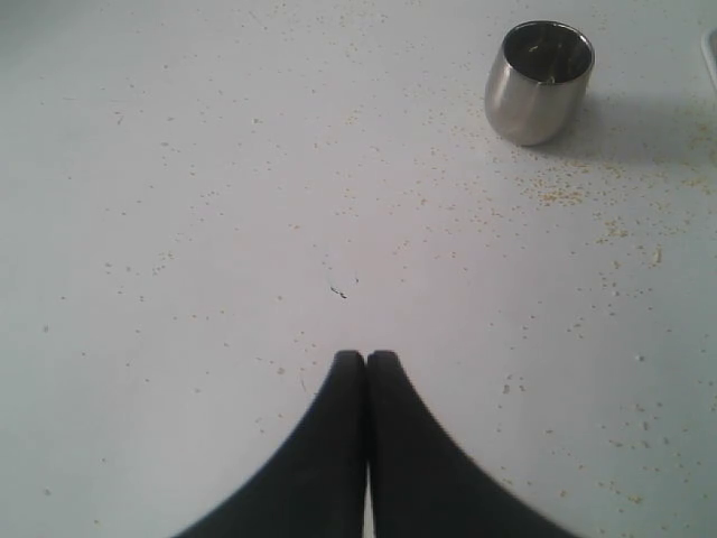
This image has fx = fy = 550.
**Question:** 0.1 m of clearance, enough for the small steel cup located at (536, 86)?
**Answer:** yes

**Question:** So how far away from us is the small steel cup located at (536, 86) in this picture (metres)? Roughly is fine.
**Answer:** around 0.39 m

